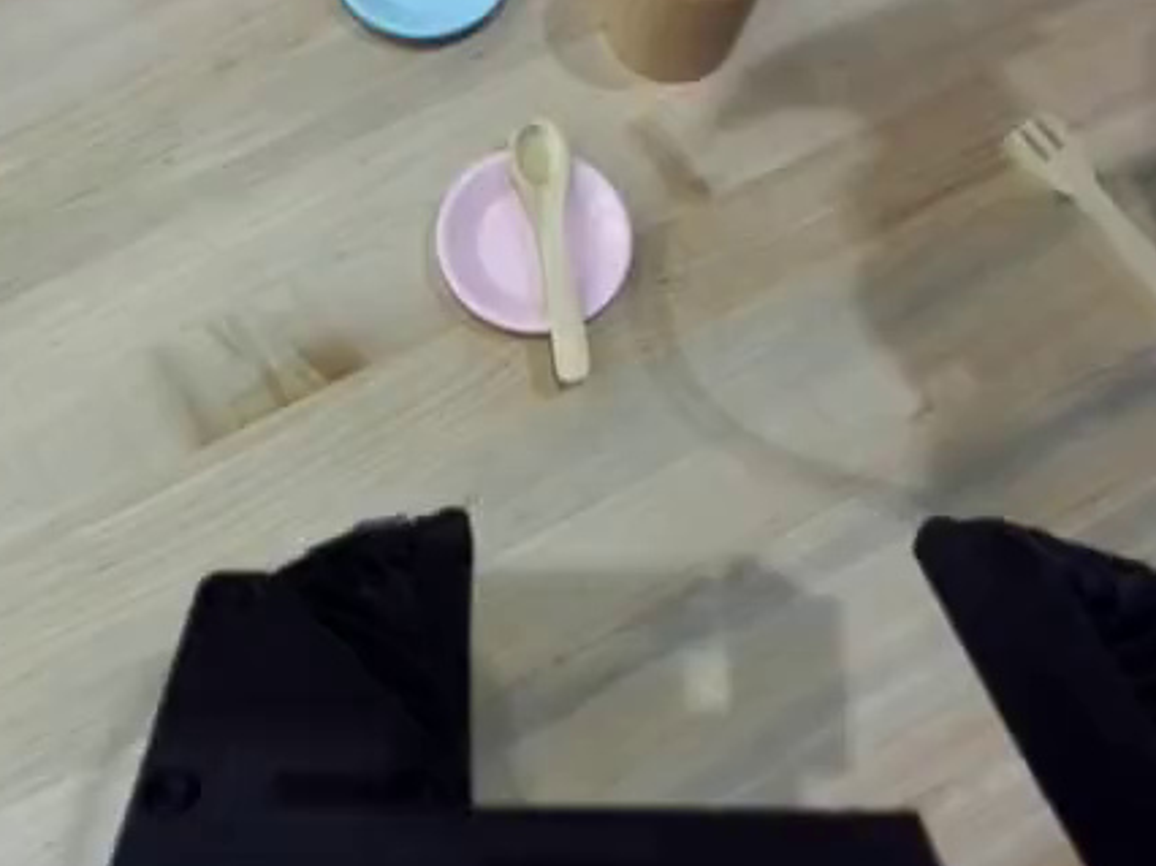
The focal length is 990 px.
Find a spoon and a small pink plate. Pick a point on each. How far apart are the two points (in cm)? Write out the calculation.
Spoon: at (541, 153), depth ≈ 40.3 cm
Small pink plate: at (487, 245), depth ≈ 40.7 cm
Difference in the image plane ≈ 4.3 cm
Depth difference = 40.7 − 40.3 = 0.4 cm
Distance = √(difference in the image plane² + depth difference²) = √(4.3² + 0.4²) = 4.3 cm
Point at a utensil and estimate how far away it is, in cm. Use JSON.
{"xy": [1040, 145], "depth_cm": 42.5}
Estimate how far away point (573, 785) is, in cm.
37.6
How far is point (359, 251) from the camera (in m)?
0.410
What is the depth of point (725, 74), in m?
0.429
